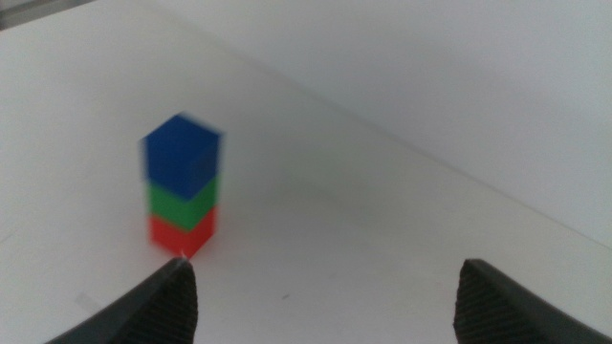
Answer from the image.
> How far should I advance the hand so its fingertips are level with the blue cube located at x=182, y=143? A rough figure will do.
26 cm
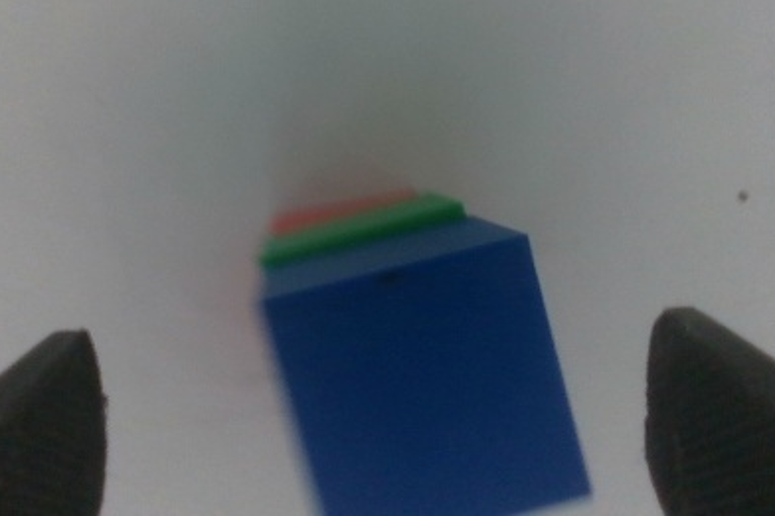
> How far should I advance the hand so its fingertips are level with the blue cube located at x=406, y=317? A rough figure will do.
5 cm
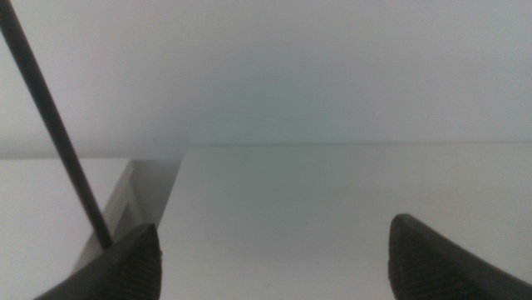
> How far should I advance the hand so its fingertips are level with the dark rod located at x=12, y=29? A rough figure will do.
28 cm
